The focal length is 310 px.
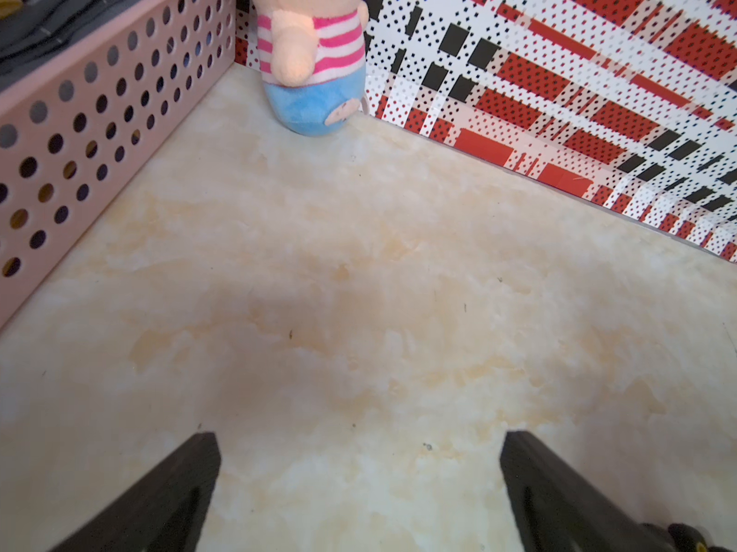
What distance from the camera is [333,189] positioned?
9.57 inches

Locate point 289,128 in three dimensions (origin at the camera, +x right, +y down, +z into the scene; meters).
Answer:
(-0.064, -0.111, 0.244)

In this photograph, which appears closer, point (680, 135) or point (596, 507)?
point (596, 507)

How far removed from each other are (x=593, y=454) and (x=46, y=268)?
0.339m

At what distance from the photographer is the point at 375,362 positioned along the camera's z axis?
7.56 inches

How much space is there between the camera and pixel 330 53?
0.659 ft

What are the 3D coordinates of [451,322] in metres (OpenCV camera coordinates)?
(0.059, 0.031, 0.226)

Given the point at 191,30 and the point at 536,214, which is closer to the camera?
the point at 191,30

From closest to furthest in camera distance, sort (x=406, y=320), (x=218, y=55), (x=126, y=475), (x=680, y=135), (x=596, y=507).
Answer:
(x=596, y=507) → (x=126, y=475) → (x=406, y=320) → (x=218, y=55) → (x=680, y=135)

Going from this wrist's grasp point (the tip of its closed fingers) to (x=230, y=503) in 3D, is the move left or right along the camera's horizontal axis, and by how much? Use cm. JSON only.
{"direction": "left", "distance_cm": 5.9}

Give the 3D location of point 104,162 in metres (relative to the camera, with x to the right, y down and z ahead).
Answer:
(-0.140, -0.057, 0.158)

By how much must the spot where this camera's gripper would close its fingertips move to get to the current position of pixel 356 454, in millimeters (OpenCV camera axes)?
(-3, 39, 69)

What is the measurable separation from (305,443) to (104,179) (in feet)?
0.562

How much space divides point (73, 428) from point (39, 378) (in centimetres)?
2.7

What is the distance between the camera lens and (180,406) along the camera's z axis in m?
0.146

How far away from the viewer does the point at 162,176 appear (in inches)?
7.67

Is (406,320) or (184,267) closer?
(184,267)

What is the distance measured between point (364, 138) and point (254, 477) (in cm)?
25.5

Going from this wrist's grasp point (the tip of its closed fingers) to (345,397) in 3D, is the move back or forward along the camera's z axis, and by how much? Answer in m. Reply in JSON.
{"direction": "forward", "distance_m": 0.080}

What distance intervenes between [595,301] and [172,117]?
1.222 ft

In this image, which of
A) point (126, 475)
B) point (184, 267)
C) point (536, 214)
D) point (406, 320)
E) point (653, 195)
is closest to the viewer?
point (126, 475)

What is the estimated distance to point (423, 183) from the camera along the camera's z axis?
284 millimetres

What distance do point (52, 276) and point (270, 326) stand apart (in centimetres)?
11.0

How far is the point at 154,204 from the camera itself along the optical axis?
18.5 centimetres

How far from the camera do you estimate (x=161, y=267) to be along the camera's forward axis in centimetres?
17.1

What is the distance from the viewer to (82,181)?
0.147 metres

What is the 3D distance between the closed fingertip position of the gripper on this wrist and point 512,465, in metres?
0.046
